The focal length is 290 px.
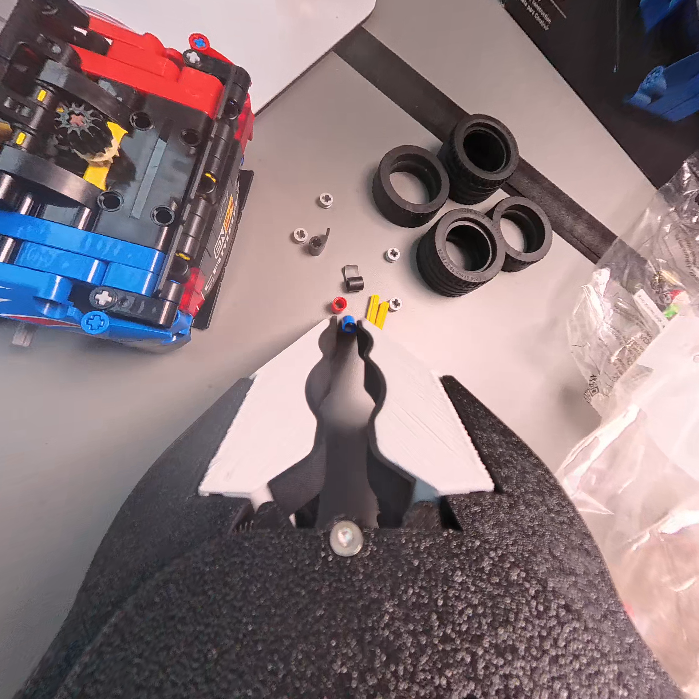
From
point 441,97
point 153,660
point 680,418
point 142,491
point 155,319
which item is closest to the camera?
point 153,660

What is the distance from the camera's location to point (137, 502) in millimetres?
61

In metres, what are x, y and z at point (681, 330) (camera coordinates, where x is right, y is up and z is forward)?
(0.184, 0.011, 0.162)

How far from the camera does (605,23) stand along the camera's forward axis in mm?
187

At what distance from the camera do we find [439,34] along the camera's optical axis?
20.0 centimetres

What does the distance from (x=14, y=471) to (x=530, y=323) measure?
0.263 m

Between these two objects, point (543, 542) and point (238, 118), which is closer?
point (543, 542)

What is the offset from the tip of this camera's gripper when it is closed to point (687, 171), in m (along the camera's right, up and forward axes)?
(0.226, 0.105, 0.044)

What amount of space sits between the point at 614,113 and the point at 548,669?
319mm

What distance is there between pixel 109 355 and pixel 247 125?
4.62 inches

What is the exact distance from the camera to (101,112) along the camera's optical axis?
0.319 feet

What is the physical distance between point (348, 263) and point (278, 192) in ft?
0.177

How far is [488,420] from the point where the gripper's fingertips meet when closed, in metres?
0.088

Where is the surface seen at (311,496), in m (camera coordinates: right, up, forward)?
(-0.010, -0.039, 0.078)

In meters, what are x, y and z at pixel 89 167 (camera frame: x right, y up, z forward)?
(-0.085, 0.060, 0.096)

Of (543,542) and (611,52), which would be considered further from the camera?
(611,52)

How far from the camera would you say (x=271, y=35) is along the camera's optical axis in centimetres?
16.8

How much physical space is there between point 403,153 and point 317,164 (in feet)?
0.160

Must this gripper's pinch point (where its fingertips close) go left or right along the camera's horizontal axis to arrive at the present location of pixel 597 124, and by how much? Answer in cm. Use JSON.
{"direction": "right", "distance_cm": 18.6}

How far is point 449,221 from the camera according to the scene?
153mm

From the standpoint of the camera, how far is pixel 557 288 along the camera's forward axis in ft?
0.622

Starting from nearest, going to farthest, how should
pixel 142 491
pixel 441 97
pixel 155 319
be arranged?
1. pixel 142 491
2. pixel 155 319
3. pixel 441 97

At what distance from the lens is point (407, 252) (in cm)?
17.1

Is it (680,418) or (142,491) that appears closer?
(142,491)

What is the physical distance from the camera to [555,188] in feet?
0.663

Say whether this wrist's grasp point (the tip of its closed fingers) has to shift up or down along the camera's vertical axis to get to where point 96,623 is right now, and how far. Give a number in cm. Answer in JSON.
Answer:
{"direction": "down", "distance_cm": 5.6}

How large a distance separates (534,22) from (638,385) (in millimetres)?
260
